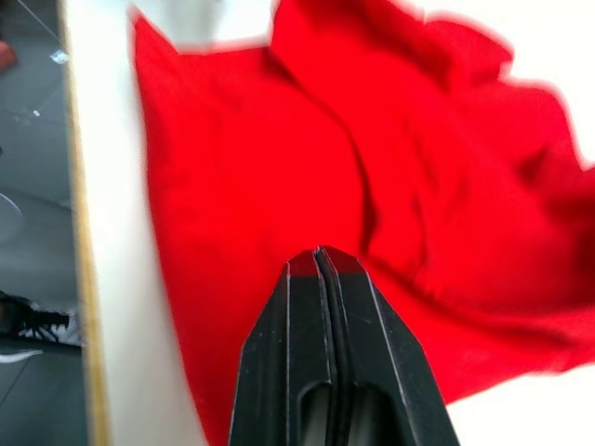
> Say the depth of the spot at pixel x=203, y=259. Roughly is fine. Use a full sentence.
From the lens, the spot at pixel x=203, y=259 is about 12 cm away.
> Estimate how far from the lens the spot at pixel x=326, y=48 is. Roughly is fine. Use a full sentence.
The distance from the camera to the spot at pixel x=326, y=48 is 18 cm.
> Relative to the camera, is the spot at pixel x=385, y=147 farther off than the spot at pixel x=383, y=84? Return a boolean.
false
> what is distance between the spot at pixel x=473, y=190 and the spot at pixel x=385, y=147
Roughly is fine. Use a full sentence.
The 3D distance between the spot at pixel x=473, y=190 and the spot at pixel x=385, y=147 comes to 4 cm.
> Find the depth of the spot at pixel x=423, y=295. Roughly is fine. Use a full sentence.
The distance between the lens and the spot at pixel x=423, y=295 is 11 cm.
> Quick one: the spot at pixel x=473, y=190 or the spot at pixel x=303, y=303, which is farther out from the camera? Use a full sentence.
Ranking the spot at pixel x=303, y=303 and the spot at pixel x=473, y=190 by depth, the farther comes out as the spot at pixel x=473, y=190.
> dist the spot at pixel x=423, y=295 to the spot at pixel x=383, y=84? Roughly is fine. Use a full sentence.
A straight line from the spot at pixel x=423, y=295 to the spot at pixel x=383, y=84 would be 11 cm long.
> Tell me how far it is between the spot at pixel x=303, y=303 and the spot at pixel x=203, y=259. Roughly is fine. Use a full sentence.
The spot at pixel x=303, y=303 and the spot at pixel x=203, y=259 sit about 7 cm from each other.
